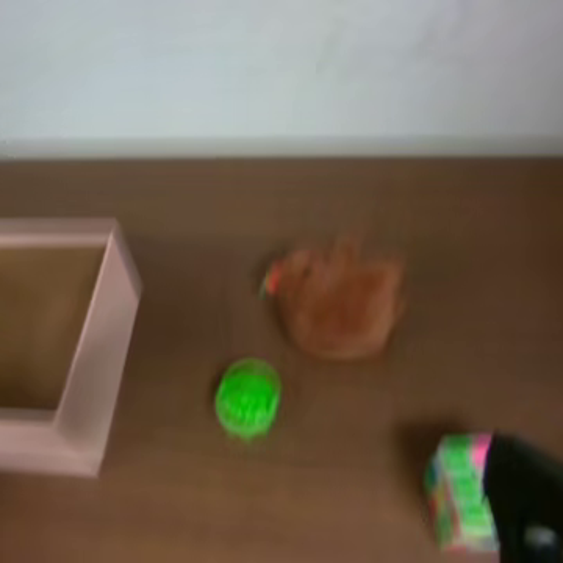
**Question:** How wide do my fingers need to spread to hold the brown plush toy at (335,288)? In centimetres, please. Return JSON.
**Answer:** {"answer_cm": 11.0}

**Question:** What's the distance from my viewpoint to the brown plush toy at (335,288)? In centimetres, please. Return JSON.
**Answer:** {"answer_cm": 43.0}

